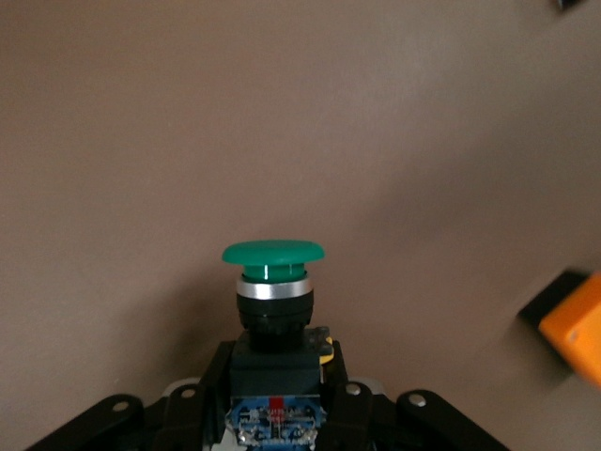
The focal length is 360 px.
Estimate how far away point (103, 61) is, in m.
0.324
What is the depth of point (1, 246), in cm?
32.9
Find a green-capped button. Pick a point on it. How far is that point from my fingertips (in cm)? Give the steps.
Where the fingertips would meet: pixel (278, 359), depth ~ 16.4 cm
Green-capped button: pixel (269, 260), depth ~ 13.4 cm
Ahead = object depth - fingertip depth = 13.4 - 16.4 = -3.0 cm
Right of the fingertips ~ -0.1 cm
Down from the fingertips ~ -4.7 cm
Straight-line distance = sqrt(ahead**2 + right**2 + down**2) = sqrt((-3.0)**2 + (-0.1)**2 + (-4.7)**2) = 5.6 cm
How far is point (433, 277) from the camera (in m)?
0.356
